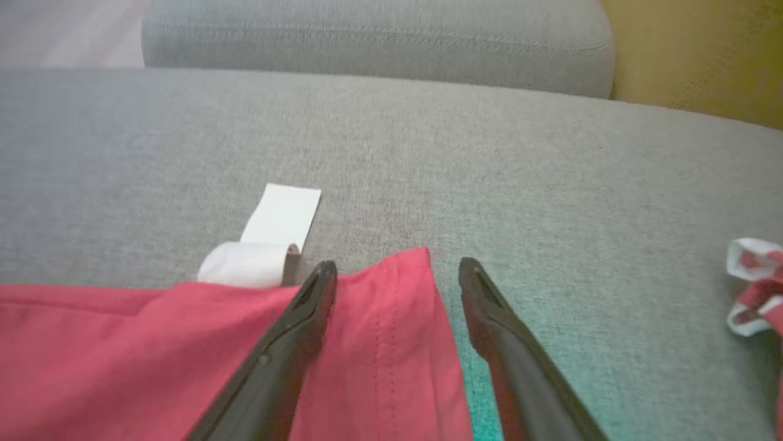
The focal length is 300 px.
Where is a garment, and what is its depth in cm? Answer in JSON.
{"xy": [120, 360], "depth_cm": 8.3}
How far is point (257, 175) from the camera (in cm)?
14.4
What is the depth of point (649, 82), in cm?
32.3
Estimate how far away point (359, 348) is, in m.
0.094
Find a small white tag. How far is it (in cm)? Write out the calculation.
Pixel: (281, 218)
Endpoints: (255, 210), (311, 221)
Apparent span = sqrt((311 - 255)^2 + (221 - 210)^2) = 57 px
True span ≈ 2.6 cm
Distance from the camera = focal length * true span / apparent span = 300 * 2.6 / 57 = 13.7 cm
